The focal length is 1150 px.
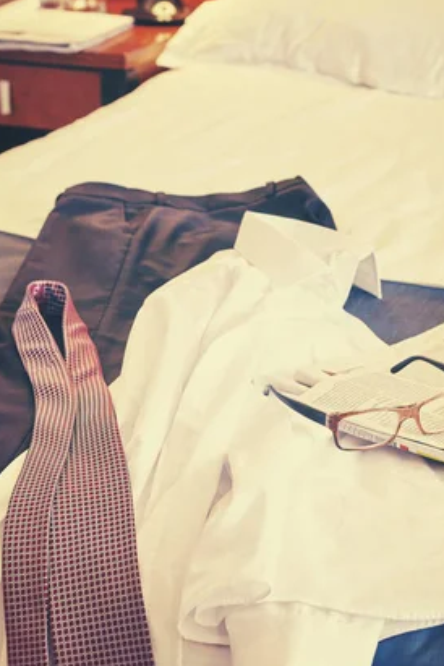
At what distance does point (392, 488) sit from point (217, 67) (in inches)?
61.7

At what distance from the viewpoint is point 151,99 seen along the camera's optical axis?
205cm

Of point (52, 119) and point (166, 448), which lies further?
point (52, 119)

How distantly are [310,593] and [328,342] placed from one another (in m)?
0.36

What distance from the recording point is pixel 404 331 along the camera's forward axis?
120 centimetres

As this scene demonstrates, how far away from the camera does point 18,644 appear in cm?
80

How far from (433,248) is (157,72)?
1.17 meters

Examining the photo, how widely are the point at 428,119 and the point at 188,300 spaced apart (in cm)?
107

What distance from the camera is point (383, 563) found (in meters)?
0.80

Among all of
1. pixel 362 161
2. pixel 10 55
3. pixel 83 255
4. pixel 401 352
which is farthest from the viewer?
pixel 10 55

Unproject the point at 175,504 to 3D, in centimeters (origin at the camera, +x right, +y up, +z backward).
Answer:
(-3, -13, -85)

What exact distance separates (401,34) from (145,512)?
1.52 m

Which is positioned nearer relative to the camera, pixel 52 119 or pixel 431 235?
pixel 431 235

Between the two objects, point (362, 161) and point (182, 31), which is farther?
point (182, 31)

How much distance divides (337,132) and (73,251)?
0.77 m

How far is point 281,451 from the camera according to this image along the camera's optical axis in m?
0.86

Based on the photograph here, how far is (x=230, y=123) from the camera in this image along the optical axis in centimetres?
192

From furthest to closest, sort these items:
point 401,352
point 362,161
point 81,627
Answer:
point 362,161 → point 401,352 → point 81,627

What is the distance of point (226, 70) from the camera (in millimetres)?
2263

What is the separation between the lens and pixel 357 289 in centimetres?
129

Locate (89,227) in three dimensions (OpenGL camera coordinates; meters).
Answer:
(-0.15, 0.12, -1.30)

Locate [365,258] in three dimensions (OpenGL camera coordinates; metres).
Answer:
(0.16, 0.08, -1.27)

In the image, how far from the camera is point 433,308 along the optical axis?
126 cm
